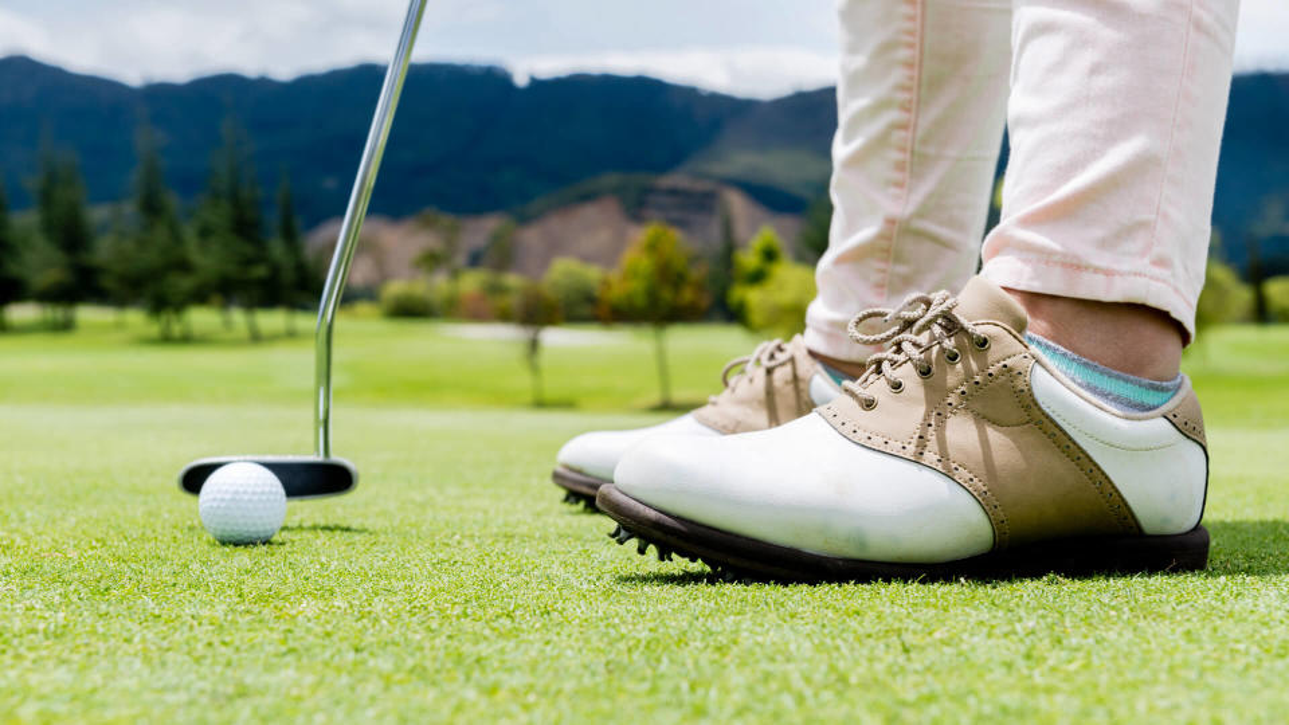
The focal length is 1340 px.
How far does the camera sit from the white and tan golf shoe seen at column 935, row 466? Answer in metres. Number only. 0.576
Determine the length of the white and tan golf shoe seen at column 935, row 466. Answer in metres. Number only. 0.257
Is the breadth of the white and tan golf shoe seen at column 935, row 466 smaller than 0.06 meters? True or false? False
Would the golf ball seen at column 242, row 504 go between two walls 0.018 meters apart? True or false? False
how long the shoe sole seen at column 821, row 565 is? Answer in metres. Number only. 0.257
